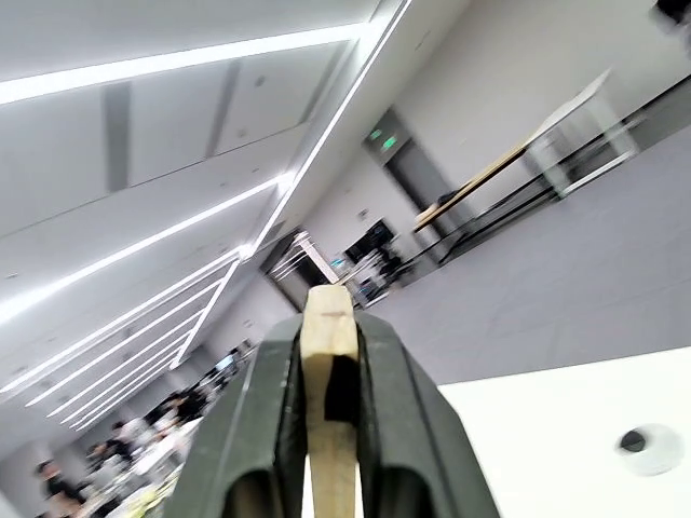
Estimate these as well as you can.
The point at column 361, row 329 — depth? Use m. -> Around 0.079 meters.
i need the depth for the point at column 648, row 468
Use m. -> Around 0.288 meters.
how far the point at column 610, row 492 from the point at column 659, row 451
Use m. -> Around 0.058 meters.
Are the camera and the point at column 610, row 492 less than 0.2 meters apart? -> No.
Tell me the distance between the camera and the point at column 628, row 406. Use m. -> Around 0.349 meters.
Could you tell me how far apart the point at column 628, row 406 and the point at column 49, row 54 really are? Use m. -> Around 2.404 meters.
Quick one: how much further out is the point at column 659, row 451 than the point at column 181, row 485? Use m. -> Around 0.240 meters.
